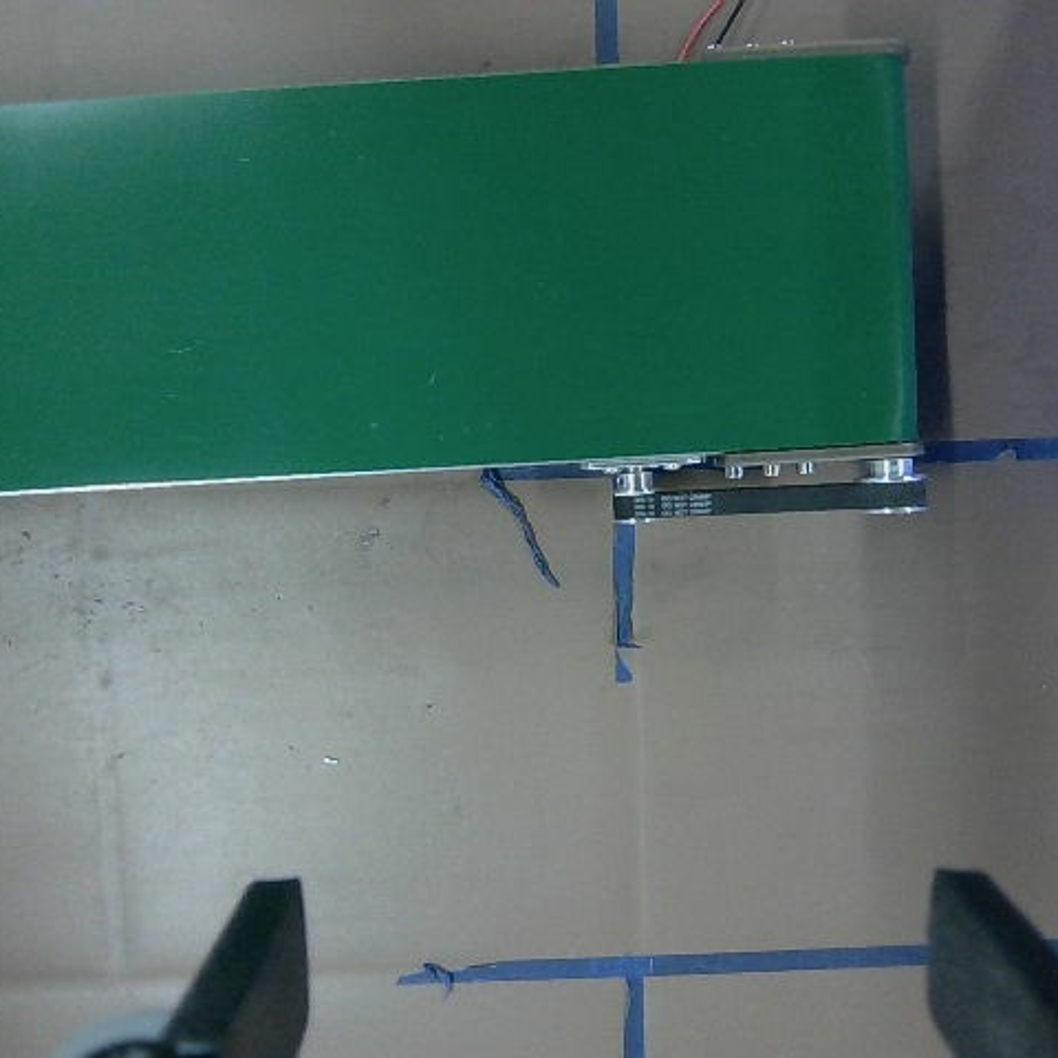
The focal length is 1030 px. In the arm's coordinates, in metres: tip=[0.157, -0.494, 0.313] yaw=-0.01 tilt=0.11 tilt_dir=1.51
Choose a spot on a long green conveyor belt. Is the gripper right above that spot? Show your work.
Long green conveyor belt: pixel (578, 265)
Going straight down, the gripper lands at: (561, 651)
Error right in the image ≈ 0.008 m
Error up in the image ≈ 0.160 m
Image right, in the arm's axes = (cos(yaw), sin(yaw)) = (cos(-0.01), sin(-0.01)) = (1.000, -0.010)
Image up, in the arm's axes = (-sin(yaw), cos(yaw)) = (0.010, 1.000)
Move = error right * image right + error up * image up = 0.008 * (1.000, -0.010) + 0.160 * (0.010, 1.000) = (0.010, 0.160) m
Target = tip + move = (0.157, -0.494) + (0.010, 0.160) = (0.167, -0.334) m
Length of the move = sqrt(0.010^2 + 0.160^2) = 0.160 m
Lined up (within 0.02 m)? 0.160 >= 0.02, so no
